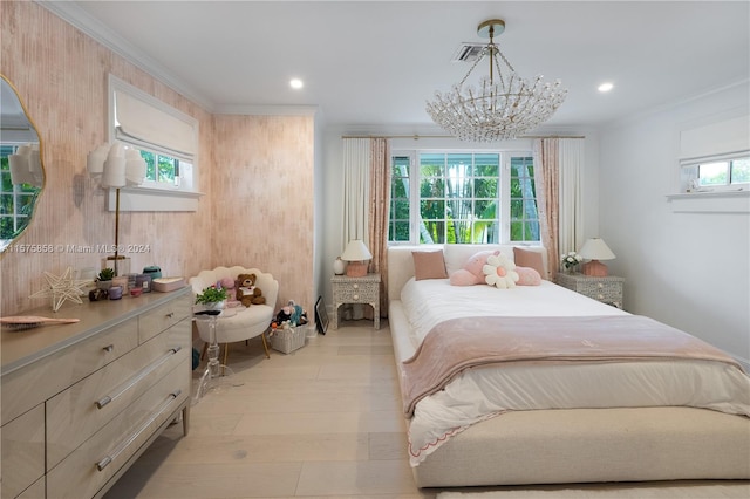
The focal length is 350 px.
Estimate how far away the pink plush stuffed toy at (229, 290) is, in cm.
328.1
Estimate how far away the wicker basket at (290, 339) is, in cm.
328.7
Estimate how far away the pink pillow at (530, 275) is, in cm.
353.7
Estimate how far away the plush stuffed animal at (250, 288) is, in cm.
327.7
